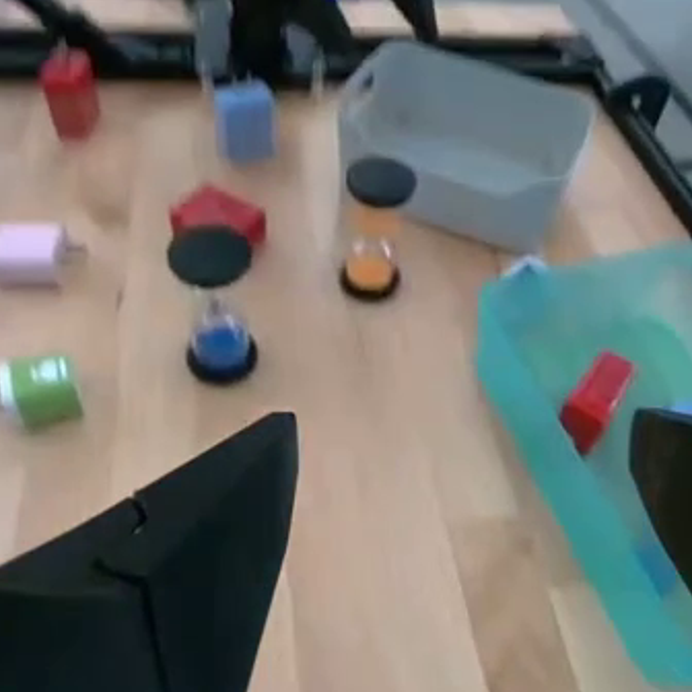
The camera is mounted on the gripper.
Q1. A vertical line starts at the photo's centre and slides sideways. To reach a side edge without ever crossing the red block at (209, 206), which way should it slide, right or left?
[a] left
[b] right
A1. b

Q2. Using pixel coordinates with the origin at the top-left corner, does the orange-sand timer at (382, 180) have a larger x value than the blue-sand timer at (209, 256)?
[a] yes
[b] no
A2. a

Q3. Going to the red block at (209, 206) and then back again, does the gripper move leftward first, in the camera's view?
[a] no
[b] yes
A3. b

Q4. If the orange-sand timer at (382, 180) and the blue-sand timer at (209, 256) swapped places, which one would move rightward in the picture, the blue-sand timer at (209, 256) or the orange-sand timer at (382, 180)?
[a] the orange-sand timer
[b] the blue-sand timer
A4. b

